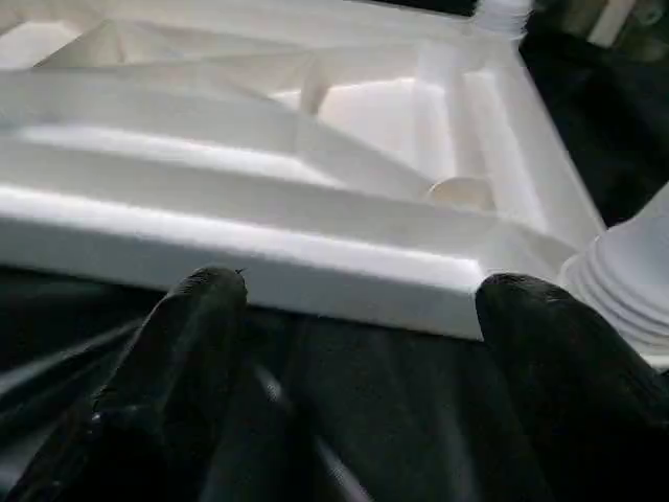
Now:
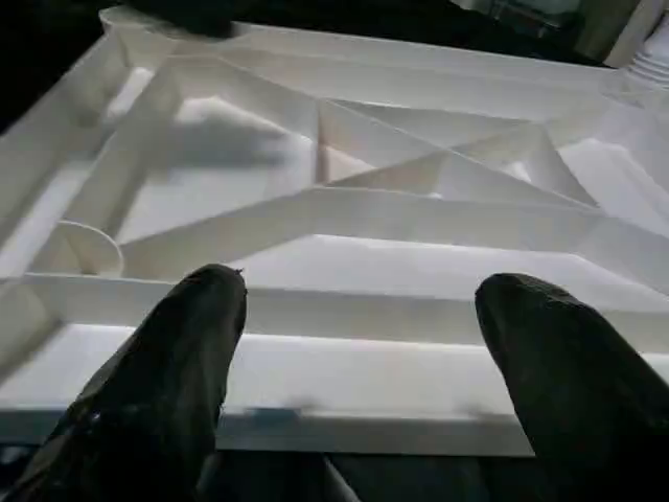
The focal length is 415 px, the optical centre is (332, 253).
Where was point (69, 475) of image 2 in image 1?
on the gripper
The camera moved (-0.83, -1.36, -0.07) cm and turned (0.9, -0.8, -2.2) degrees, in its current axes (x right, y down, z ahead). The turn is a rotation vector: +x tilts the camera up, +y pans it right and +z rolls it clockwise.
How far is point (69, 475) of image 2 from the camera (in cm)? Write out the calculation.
In image 1: it moves with the camera, so can't triangulate
Estimated depth ~ 4.6 cm
